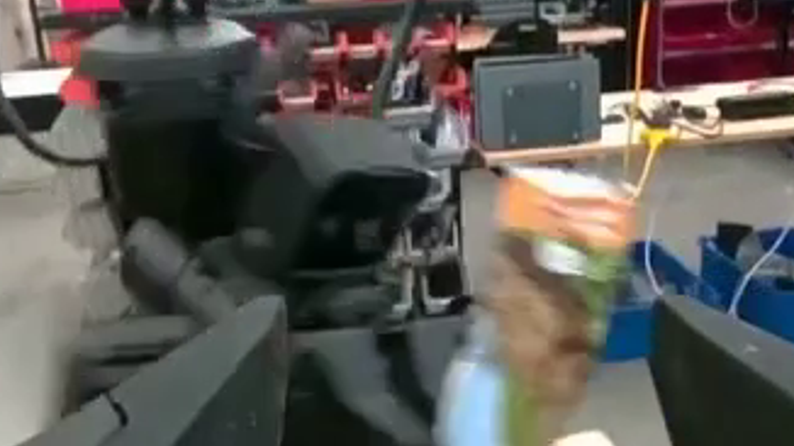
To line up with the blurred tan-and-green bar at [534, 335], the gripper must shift right.
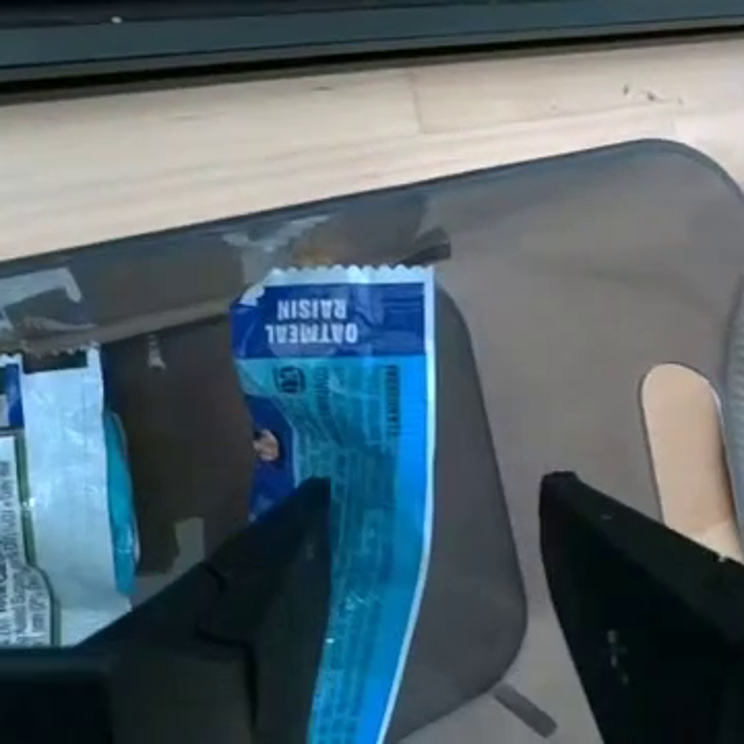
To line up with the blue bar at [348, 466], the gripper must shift left.
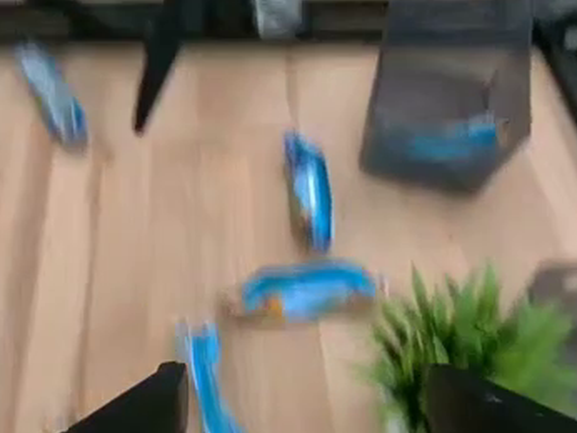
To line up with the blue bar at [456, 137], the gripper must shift right.
